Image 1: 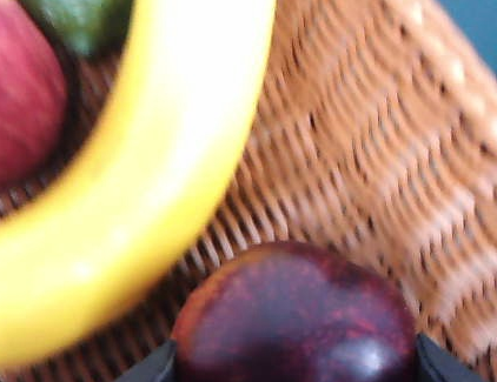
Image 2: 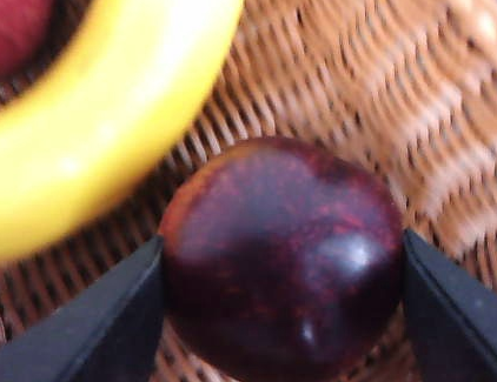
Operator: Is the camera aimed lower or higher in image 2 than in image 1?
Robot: lower
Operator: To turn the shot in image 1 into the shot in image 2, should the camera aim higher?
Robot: no
